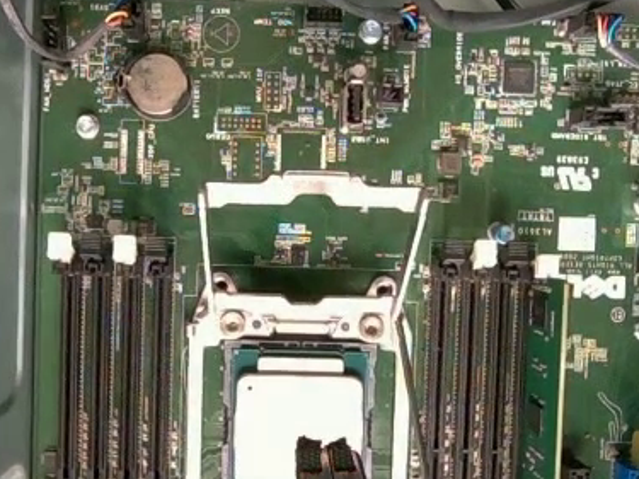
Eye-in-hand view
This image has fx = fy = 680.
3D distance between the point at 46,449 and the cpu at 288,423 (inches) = 3.3
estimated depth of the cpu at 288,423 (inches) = 8.8
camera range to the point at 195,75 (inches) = 9.0
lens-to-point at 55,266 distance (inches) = 8.4
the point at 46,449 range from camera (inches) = 8.9
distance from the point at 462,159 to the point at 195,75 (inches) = 3.8
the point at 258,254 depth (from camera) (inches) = 9.1
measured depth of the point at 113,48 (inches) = 8.9
